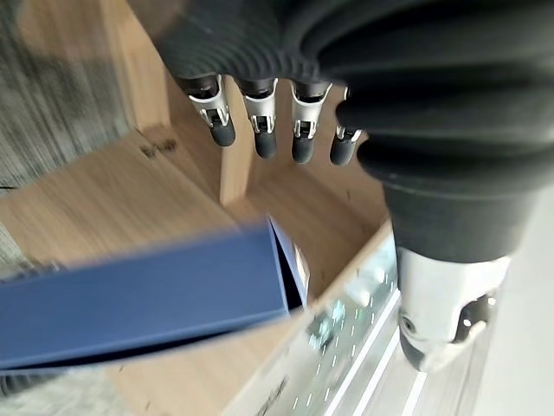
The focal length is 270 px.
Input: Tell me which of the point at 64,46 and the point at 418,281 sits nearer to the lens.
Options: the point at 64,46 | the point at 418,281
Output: the point at 418,281
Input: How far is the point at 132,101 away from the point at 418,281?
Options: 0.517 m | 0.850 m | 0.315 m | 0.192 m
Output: 0.850 m
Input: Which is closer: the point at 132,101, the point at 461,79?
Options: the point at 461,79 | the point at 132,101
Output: the point at 461,79
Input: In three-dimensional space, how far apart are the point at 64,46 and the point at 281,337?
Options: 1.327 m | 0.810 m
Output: 0.810 m
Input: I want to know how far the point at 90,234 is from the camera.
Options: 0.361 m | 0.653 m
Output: 0.653 m
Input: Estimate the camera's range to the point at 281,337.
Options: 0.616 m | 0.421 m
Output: 0.616 m
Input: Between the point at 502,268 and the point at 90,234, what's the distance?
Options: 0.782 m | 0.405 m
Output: 0.782 m
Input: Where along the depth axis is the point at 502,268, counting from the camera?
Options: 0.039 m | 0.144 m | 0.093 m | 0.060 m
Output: 0.060 m
